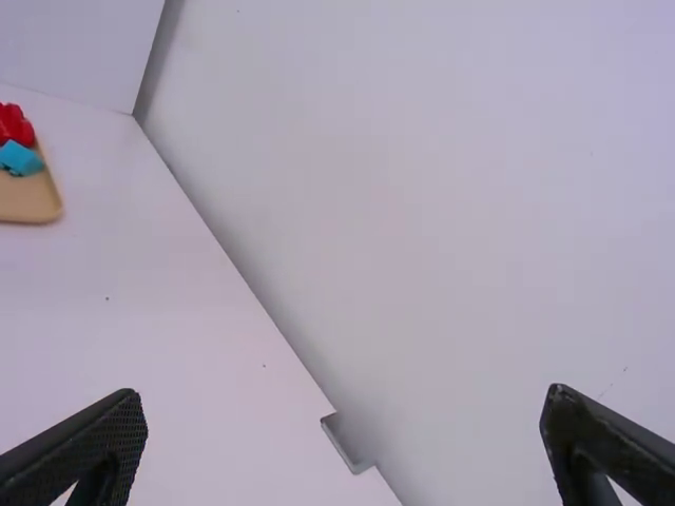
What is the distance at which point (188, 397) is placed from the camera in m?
0.371

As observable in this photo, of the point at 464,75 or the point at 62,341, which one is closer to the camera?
the point at 62,341

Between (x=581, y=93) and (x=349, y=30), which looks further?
(x=349, y=30)

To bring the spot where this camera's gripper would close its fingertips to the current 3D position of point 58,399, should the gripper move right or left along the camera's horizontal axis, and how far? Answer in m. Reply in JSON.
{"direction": "left", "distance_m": 0.215}

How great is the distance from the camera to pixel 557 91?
1.090 feet

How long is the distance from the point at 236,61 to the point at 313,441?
0.548m

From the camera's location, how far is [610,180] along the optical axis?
1.008ft

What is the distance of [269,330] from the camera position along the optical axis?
0.506 m

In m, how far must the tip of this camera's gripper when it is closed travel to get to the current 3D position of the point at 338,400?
0.405

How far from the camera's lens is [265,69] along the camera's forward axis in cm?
58.4

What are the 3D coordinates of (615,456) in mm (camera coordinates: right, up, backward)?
(47, -34, -70)

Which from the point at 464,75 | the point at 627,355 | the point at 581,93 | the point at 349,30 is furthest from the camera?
the point at 349,30

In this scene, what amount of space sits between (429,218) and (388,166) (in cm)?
7.7

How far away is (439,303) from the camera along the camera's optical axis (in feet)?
1.307

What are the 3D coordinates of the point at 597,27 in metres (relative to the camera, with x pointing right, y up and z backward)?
(0.199, 0.177, -0.315)

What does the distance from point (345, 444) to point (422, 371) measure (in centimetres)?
11.4

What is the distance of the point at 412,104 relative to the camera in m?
0.423

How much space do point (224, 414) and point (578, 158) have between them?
1.215 feet

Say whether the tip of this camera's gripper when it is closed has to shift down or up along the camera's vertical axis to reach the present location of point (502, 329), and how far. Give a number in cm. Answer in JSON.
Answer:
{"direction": "down", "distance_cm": 2.7}

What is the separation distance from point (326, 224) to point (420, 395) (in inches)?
8.69

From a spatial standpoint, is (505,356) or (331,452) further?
(331,452)

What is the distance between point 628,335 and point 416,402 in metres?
0.196

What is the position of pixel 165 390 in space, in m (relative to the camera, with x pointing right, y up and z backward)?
(-0.154, -0.117, -0.364)

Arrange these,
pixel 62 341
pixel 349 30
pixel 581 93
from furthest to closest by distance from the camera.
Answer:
pixel 349 30, pixel 62 341, pixel 581 93

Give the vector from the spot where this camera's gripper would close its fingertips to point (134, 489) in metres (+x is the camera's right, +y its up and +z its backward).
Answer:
(-0.145, -0.129, -0.194)

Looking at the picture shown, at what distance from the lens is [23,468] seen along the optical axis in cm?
6.1

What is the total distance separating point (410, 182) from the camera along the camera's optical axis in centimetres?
42.3
